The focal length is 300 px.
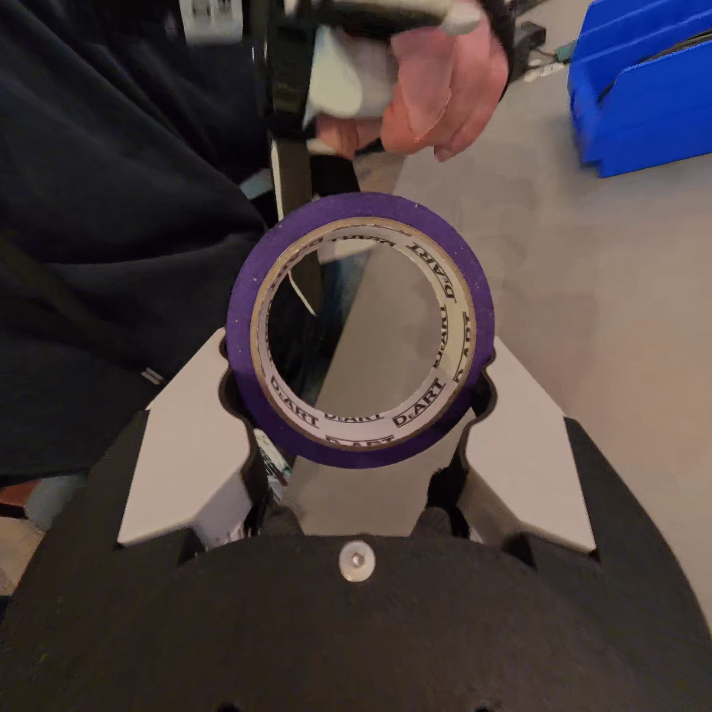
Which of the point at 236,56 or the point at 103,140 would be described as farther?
the point at 236,56

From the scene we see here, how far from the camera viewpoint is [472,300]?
0.347ft

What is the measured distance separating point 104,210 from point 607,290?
0.429 m

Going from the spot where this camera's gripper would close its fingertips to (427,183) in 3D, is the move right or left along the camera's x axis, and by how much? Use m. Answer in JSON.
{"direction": "right", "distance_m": 0.115}

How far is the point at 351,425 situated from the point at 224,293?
0.778 ft

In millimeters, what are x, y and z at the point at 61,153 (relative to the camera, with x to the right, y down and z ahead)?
(-218, -149, 220)

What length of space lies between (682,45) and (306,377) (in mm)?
544

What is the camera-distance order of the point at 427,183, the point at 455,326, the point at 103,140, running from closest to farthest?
the point at 455,326 → the point at 103,140 → the point at 427,183

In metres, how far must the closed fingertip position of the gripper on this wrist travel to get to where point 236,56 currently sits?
0.333

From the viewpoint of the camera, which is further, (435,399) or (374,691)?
(435,399)

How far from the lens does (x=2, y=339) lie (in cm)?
20.1

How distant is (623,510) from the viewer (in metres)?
0.061

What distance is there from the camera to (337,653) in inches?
1.59

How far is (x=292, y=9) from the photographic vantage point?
10.0 centimetres

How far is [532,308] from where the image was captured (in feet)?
0.930

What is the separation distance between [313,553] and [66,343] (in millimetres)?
278

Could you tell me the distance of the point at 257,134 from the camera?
0.337 metres

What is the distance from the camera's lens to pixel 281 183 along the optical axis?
149 mm

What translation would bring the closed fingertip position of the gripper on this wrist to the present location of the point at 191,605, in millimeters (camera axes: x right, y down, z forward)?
(-25, 52, -108)

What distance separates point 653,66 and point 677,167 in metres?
0.109

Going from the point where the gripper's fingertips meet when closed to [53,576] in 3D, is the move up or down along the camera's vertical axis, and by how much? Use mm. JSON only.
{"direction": "down", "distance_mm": 52}

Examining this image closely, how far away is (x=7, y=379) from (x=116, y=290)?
0.090 m

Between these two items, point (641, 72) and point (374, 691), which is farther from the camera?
point (641, 72)

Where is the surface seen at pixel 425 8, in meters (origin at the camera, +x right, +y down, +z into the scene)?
(0.019, -0.096, 0.083)

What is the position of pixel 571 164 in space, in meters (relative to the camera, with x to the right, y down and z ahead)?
(0.266, -0.237, 0.369)

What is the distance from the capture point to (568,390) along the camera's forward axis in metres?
0.232

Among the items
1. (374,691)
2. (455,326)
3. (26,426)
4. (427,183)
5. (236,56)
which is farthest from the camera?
(427,183)
